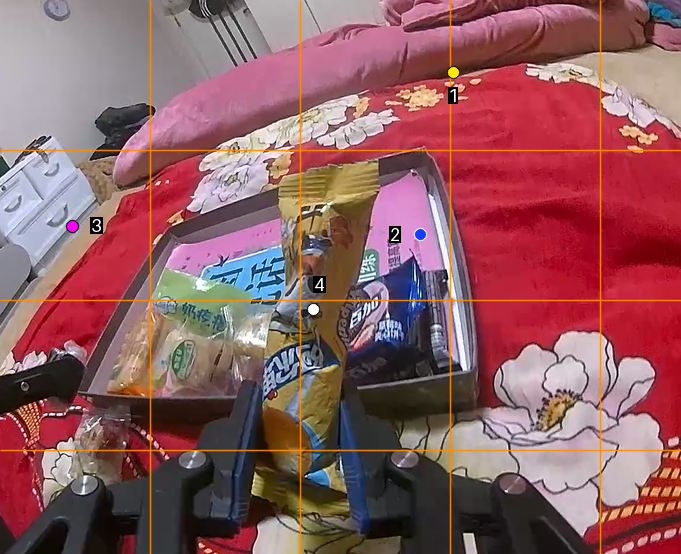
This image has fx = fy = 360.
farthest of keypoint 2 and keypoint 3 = Keypoint 3
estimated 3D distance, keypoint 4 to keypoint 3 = 175.2 cm
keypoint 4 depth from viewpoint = 10.1 cm
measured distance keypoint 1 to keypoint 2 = 50.6 cm
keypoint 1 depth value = 58.5 cm
